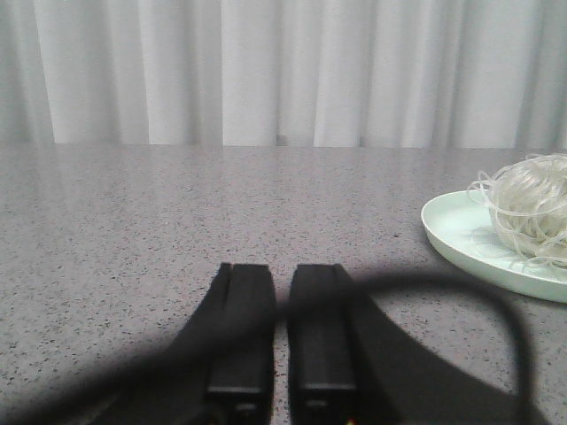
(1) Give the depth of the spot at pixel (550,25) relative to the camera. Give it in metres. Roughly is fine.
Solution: 0.68 metres
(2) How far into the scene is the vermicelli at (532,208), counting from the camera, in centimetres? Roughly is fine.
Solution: 32 centimetres
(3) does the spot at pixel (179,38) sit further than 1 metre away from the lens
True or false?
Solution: False
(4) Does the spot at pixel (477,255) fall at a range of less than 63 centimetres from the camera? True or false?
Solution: True
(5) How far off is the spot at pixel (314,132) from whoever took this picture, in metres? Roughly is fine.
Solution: 0.73 metres
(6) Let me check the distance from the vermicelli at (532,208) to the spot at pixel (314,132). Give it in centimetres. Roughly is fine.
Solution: 44 centimetres
